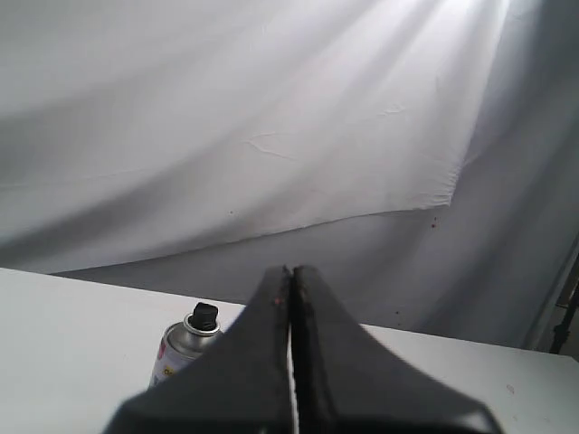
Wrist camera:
Query: Tell me the distance from the viewpoint to pixel (147, 305). I need it in meters.
Result: about 0.658 meters
Query: What depth does the camera see pixel (502, 14) at? I need it in meters.
Result: about 1.013 meters
Query: Judging from the image, how far is pixel (138, 122) from pixel (502, 14)? I need it in meters.
Result: about 0.829 meters
Query: What's the difference between how far pixel (21, 342) is and how far pixel (355, 332) is from the camera? I need it in meters.
Result: about 0.430 meters
